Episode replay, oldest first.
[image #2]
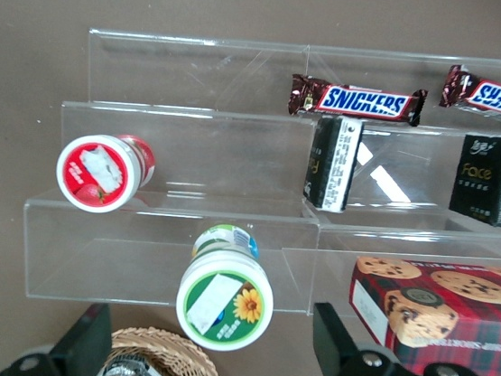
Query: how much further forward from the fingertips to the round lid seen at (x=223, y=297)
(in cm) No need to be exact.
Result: 4 centimeters.
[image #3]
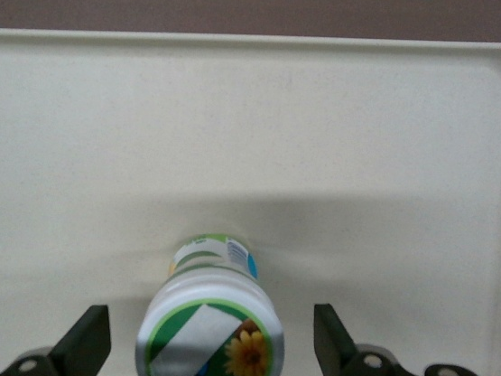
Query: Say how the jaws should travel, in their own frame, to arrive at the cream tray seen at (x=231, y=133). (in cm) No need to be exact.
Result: Right: 1 centimeter; up: 8 centimeters; forward: 5 centimeters.
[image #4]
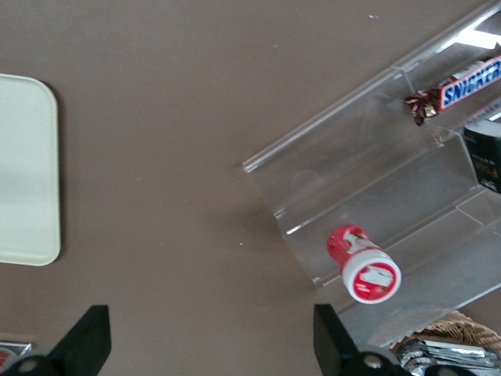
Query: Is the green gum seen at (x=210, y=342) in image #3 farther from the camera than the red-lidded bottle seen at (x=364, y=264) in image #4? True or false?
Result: False.
